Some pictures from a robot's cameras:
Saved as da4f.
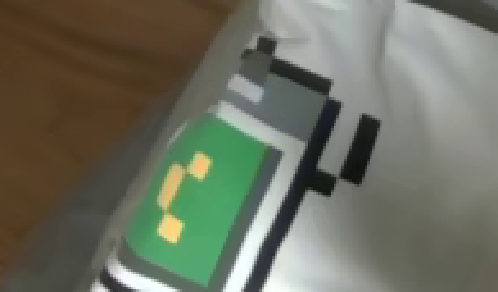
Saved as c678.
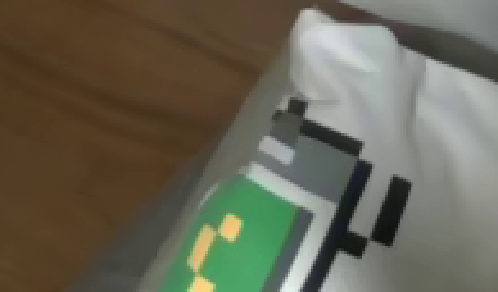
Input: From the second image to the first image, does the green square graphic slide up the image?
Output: Yes.
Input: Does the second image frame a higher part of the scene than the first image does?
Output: Yes.
